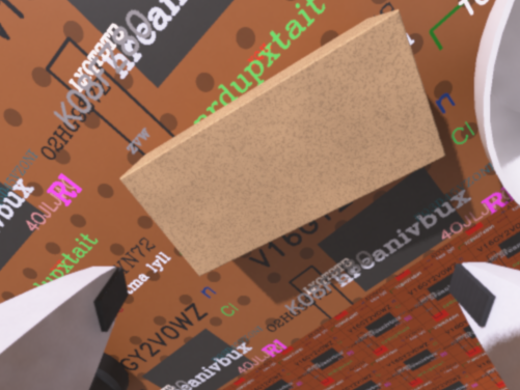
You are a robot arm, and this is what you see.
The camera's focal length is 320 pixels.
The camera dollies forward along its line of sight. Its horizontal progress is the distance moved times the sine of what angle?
23°
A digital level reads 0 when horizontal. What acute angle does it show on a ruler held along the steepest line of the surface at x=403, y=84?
0°
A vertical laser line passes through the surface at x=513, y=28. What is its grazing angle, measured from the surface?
90°
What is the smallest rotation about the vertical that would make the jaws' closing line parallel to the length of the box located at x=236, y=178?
30°
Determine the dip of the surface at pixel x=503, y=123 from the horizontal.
55°
